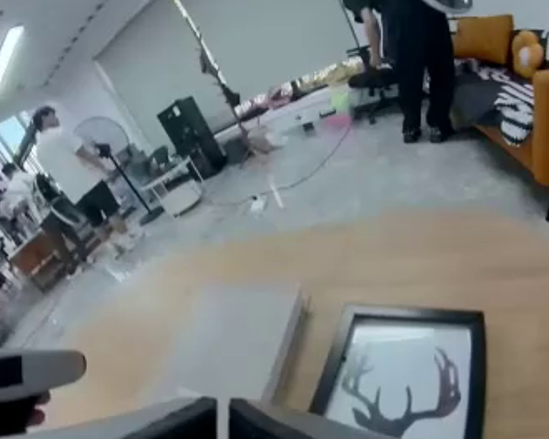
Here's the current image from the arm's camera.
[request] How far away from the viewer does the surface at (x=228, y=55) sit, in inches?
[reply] 127.4
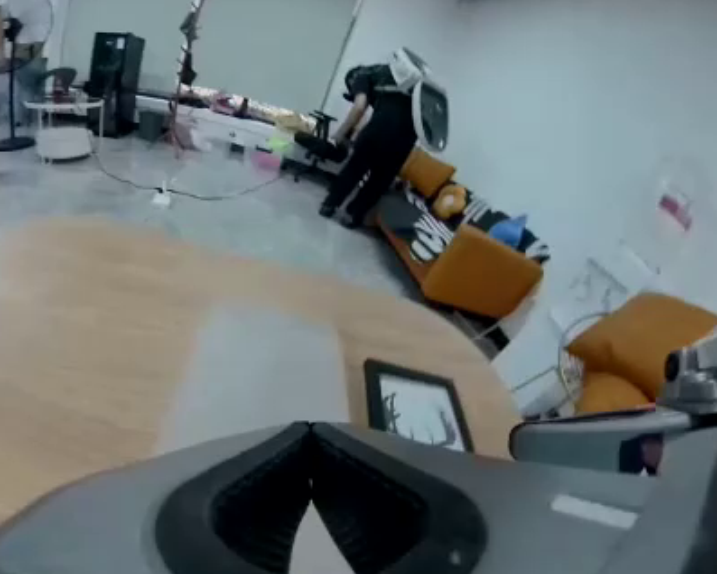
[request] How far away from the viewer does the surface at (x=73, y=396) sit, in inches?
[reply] 6.4
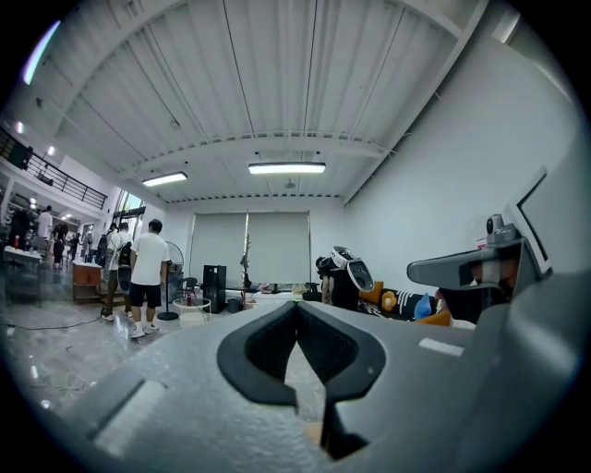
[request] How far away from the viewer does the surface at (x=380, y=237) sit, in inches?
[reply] 86.6
